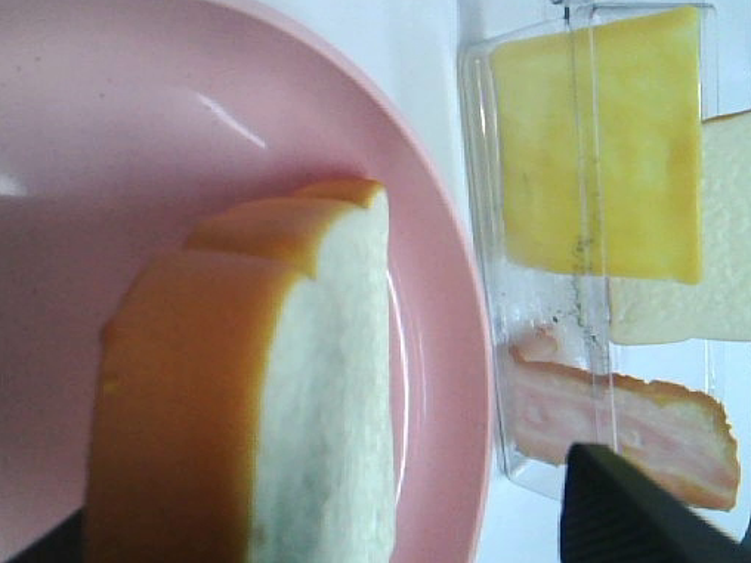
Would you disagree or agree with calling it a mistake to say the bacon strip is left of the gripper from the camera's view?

agree

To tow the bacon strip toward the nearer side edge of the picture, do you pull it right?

yes

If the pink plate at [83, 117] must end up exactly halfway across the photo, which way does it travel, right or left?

right

